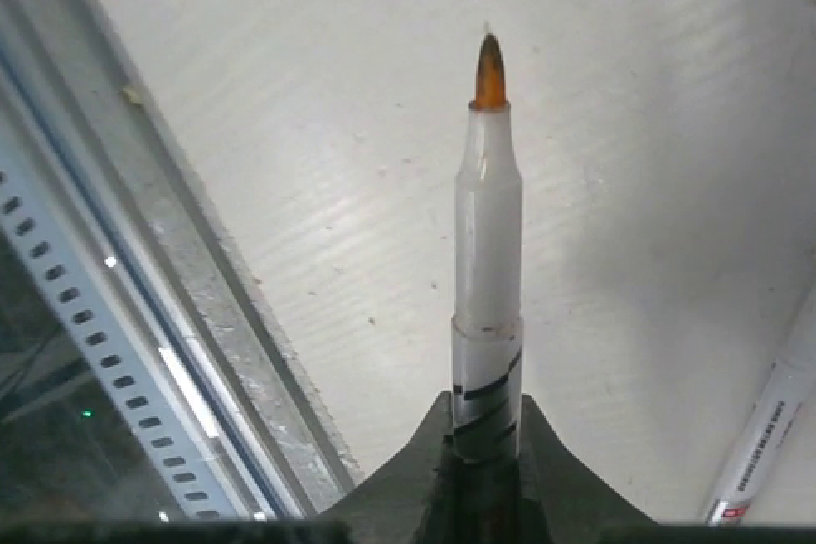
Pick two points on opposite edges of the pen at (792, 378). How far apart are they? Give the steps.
Physical size: about 1.0 cm
Opposite edges: (771, 368), (810, 387)
Size in pixels = sqrt((810 - 771)^2 + (387 - 368)^2) = 43 px
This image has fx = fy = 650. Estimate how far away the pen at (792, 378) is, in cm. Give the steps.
Distance from the camera = focal length * physical size / size in pixels = 650 * 1.0 / 43 = 15.1 cm
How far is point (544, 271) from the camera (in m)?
0.181
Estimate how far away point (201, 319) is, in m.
0.253
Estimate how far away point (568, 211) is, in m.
0.171
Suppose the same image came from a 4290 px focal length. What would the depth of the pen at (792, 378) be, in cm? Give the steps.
Distance from the camera = focal length * physical size / size in pixels = 4290 * 1.0 / 43 = 99.8 cm
